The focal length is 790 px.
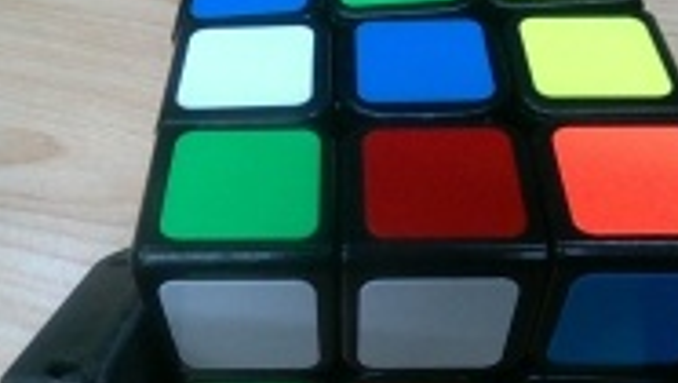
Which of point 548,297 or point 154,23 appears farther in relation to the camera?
point 154,23

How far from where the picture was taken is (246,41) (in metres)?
0.085

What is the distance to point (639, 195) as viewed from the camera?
0.071 metres

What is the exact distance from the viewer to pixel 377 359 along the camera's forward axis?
7.7cm

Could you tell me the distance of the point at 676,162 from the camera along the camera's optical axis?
0.240 ft

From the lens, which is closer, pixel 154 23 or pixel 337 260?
pixel 337 260

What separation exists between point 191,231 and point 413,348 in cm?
2.4

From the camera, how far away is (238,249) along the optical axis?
69 millimetres

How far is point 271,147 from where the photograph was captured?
2.97 inches

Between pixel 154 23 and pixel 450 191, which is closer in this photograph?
pixel 450 191

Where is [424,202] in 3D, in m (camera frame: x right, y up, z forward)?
(0.008, -0.001, 0.071)

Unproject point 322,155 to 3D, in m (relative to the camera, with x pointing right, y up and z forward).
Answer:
(-0.002, 0.003, 0.075)

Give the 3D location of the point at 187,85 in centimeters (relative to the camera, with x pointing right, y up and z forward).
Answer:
(-1.5, 1.0, 8.1)

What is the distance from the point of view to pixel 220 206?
7.1 centimetres

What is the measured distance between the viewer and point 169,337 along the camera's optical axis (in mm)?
76

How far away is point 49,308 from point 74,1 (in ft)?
0.298

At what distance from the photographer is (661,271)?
6.9cm

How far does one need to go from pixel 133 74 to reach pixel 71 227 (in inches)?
1.72

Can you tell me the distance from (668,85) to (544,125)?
1.4 centimetres

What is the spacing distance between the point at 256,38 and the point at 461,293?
0.035 m
